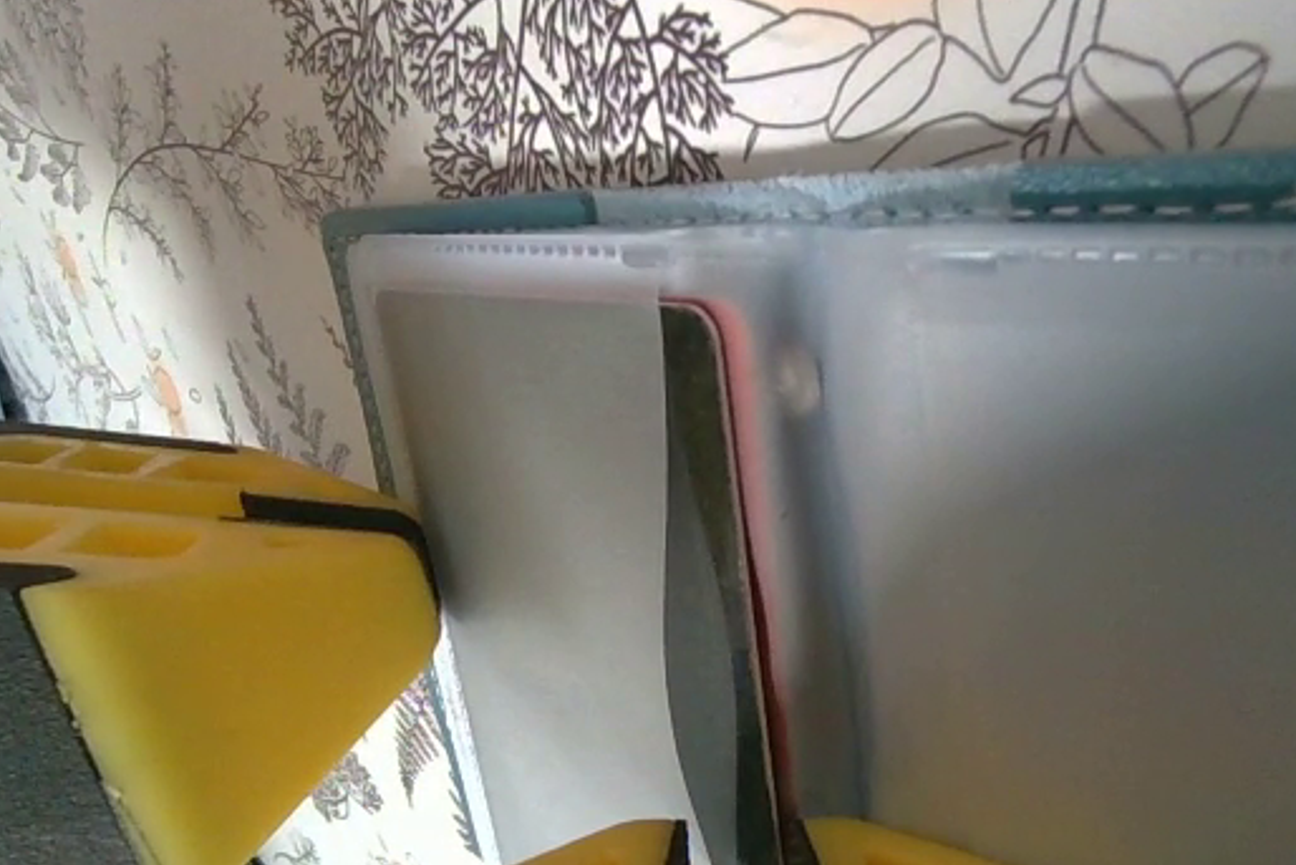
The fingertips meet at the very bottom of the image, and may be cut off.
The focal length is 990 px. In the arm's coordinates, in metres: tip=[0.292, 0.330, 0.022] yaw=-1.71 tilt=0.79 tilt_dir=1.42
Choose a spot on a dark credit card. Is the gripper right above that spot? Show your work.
Dark credit card: pixel (714, 614)
Where the gripper would land: (772, 840)
Offset right in the image ~ -0.007 m
Offset up in the image ~ 0.022 m
Image right, in the arm's axes = (cos(yaw), sin(yaw)) = (cos(-1.71), sin(-1.71)) = (-0.139, -0.990)
Image up, in the arm's axes = (-sin(yaw), cos(yaw)) = (0.990, -0.139)
Move = offset right * image right + offset up * image up = -0.007 * (-0.139, -0.990) + 0.022 * (0.990, -0.139) = (0.023, 0.004) m
New position = tip + move = (0.292, 0.330) + (0.023, 0.004) = (0.315, 0.334) m
Length of the move = sqrt(0.023**2 + 0.004**2) = 0.023 m
Lined up (within 0.02 m)? 0.023 >= 0.02, so no
